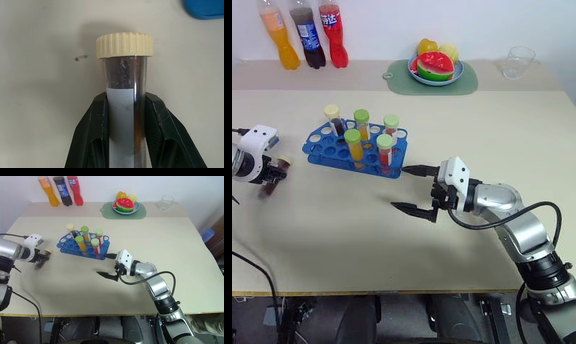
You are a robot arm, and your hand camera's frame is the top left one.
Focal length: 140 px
> Which of these is closer to the viewer: the spot at pixel <51, 97> or the spot at pixel <107, 37>?
spot at pixel <107, 37>
> is the camera less than 10 cm away from the dark-brown test tube at <124, 105>
Yes or no?
Yes.
> Who's farther from the camera here, the spot at pixel <174, 142> or the spot at pixel <51, 59>?
spot at pixel <51, 59>
> Depth reading at the spot at pixel <162, 30>, in cm? A rough figure will do.
9
> Give me the range from the camera to the spot at pixel <78, 48>. Give it in cm. A rough figure will do.
10
> Tell me the distance from the viewpoint to the spot at pixel <128, 147>. Give it in cm. A rough figure will do.
8
